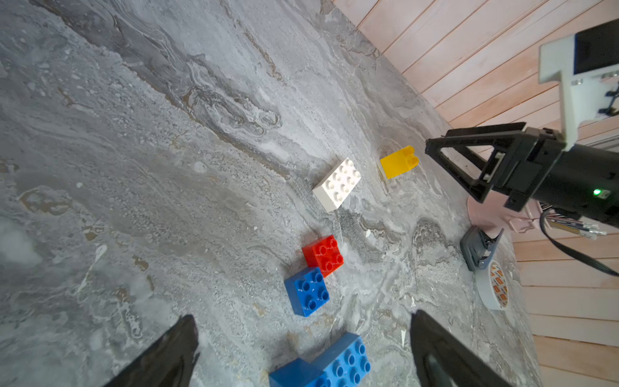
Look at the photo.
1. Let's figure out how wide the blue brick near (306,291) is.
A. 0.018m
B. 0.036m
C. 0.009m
B
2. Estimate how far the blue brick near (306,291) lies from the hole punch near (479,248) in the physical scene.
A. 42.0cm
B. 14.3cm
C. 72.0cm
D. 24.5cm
A
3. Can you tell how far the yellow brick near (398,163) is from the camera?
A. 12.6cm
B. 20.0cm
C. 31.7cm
C
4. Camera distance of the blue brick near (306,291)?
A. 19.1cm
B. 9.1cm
A
